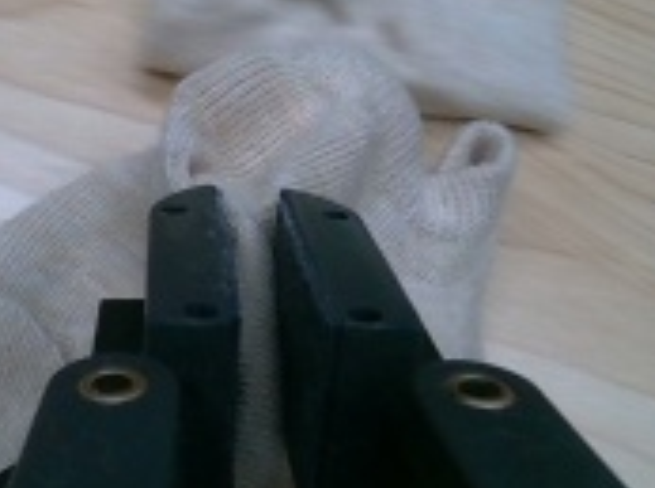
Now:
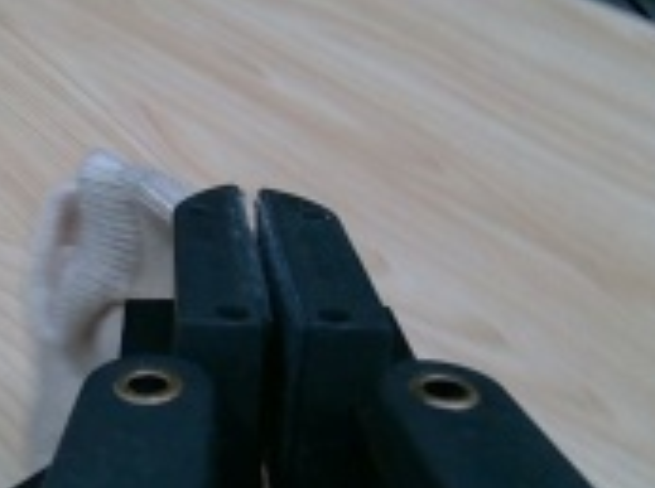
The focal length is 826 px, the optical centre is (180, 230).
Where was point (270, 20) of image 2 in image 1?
out of view
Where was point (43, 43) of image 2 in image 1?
out of view
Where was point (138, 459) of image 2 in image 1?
on the gripper
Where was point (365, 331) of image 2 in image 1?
on the gripper
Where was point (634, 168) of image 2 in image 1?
out of view
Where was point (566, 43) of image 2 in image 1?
out of view
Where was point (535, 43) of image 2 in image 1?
out of view
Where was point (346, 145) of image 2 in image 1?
out of view
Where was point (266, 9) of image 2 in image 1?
out of view
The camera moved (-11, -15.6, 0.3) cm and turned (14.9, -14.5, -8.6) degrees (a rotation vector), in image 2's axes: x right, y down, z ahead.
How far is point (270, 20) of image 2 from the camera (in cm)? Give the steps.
Match in image 1: out of view, so can't triangulate
Depth by eye ≈ 43.0 cm
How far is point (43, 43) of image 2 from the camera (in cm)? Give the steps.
Match in image 1: out of view, so can't triangulate
Depth by eye ≈ 41.8 cm
